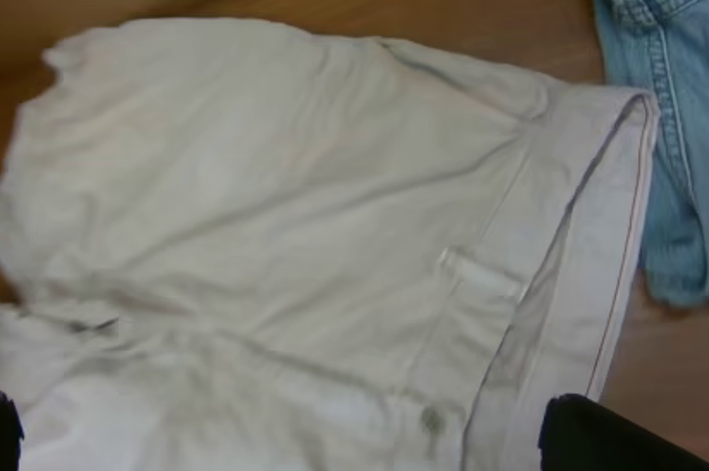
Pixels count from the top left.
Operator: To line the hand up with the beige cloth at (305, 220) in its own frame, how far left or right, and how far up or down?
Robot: 1.8 centimetres to the right, then 10.6 centimetres down.
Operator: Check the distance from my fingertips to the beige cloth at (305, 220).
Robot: Roughly 32.9 centimetres.
